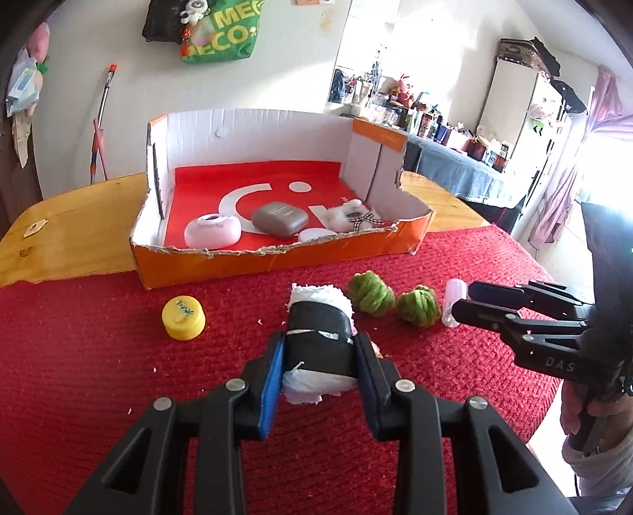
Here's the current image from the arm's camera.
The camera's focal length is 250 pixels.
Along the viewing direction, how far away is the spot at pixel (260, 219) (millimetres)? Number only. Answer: 240
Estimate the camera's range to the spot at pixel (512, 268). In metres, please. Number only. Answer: 0.303
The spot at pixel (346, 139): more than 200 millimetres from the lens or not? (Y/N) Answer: Y.
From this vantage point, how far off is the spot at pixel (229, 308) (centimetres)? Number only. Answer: 17.2
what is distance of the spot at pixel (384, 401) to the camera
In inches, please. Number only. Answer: 2.8
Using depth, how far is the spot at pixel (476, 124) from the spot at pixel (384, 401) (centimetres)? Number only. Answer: 255.6
